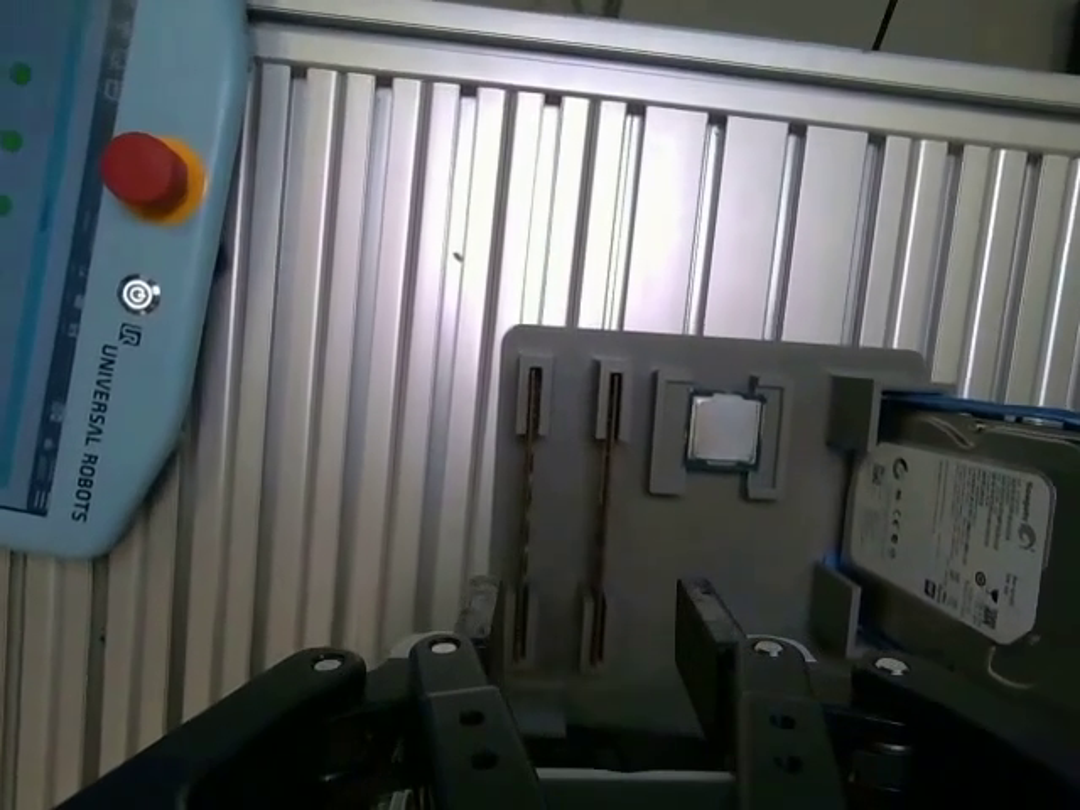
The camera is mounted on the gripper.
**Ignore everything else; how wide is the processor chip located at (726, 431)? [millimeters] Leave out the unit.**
33

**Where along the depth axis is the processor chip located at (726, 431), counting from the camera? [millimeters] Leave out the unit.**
310

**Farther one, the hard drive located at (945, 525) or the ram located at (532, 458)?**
ram

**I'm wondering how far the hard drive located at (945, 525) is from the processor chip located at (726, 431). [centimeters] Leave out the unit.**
9.6

